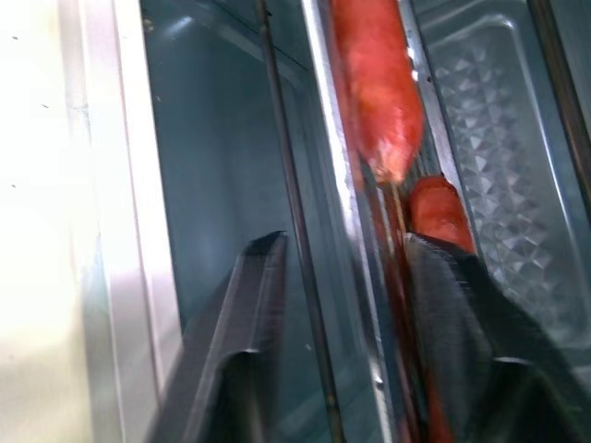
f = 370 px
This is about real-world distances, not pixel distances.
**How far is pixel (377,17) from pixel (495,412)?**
Approx. 4.2 inches.

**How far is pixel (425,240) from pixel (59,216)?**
Approx. 4.1 inches.

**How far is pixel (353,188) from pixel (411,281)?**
Approx. 1.1 inches.

